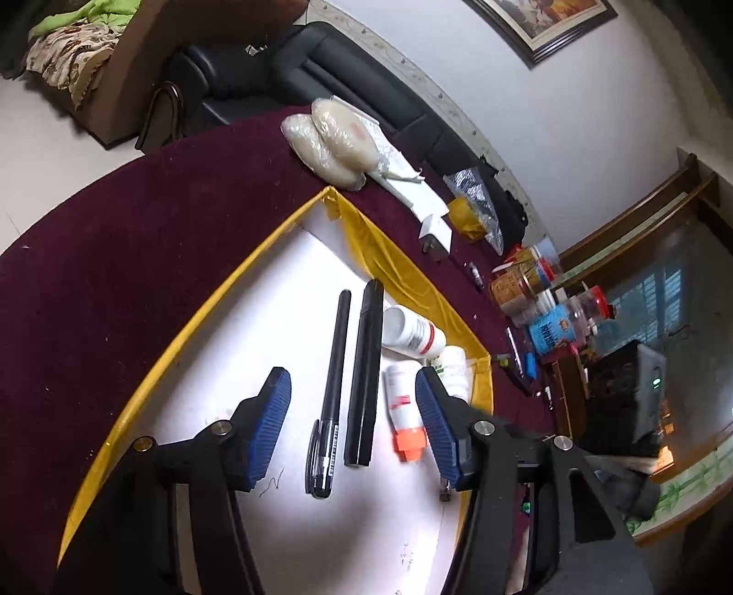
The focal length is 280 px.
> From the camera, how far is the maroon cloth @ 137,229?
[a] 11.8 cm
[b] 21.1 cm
[a]
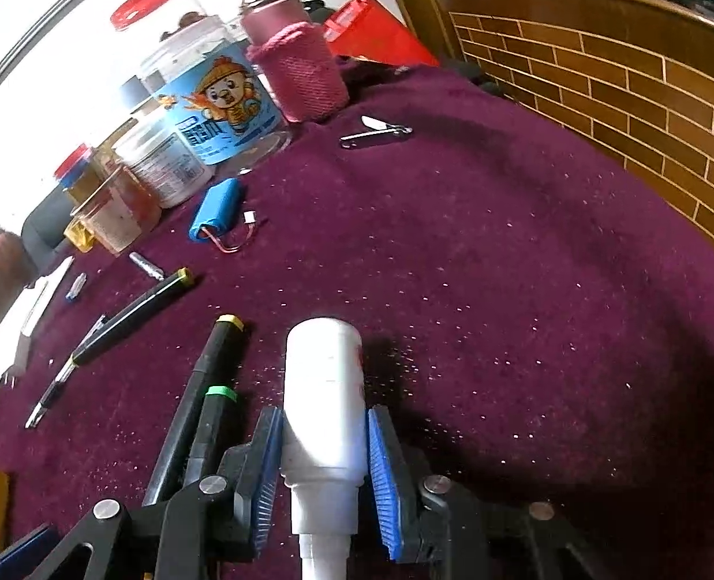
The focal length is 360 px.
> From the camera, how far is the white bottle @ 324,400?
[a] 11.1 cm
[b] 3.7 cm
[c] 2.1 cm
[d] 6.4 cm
[a]
